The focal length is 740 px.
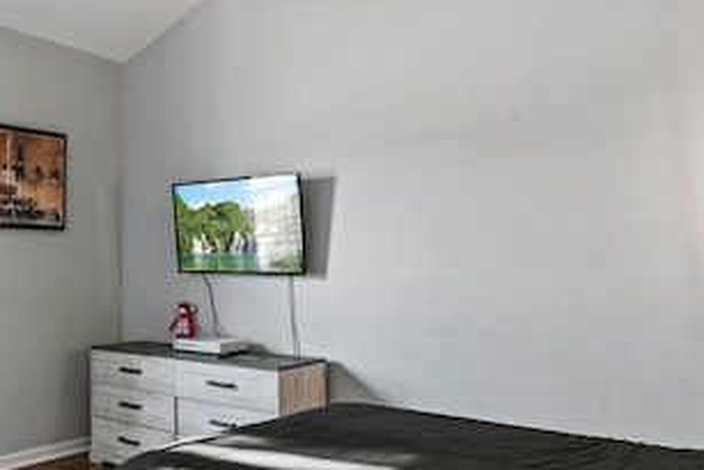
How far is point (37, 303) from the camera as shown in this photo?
4.28 metres

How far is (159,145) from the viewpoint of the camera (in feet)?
15.6

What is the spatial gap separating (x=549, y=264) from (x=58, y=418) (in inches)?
119

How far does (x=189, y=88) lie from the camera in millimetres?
4644

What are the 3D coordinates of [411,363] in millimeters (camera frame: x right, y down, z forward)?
(287, 656, 3799)

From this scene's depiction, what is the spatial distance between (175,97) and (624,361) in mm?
3011

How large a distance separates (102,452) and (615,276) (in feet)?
9.79

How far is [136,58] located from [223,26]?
0.78m

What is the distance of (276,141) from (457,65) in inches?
43.1

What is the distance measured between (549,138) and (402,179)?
0.72 metres

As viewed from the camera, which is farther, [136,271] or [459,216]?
[136,271]

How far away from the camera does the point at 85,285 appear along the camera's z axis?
4619 mm

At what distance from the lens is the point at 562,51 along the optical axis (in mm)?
3532

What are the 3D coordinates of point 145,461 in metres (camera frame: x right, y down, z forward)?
(-0.66, 0.73, 2.24)

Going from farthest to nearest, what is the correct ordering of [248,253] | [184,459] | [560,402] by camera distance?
[248,253]
[560,402]
[184,459]

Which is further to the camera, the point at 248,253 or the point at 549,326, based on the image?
the point at 248,253

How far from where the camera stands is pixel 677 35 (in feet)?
10.8

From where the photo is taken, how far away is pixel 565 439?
2.76 meters

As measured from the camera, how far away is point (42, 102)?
4.39 m

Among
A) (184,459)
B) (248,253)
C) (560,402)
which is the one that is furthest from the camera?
(248,253)

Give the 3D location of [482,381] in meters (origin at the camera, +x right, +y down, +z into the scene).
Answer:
(0.60, 0.70, 3.62)

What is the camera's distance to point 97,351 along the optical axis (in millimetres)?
4288

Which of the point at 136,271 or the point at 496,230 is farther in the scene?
the point at 136,271
